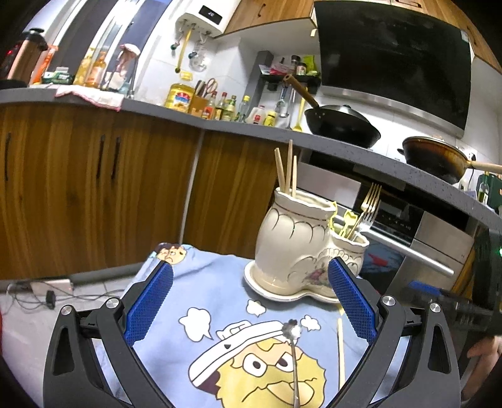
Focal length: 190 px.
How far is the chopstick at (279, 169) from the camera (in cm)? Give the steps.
Actual size ≈ 5.5 cm
Opposite edges: (276, 147), (283, 192)
Size in the image = √((283 - 276)² + (192 - 147)²) = 46 px
Distance from the camera = focal length · actual size / size in the image = 190 · 5.5 / 46 = 22.7 cm
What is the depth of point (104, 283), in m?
0.642
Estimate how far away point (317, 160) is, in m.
0.608
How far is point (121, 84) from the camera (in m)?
0.803
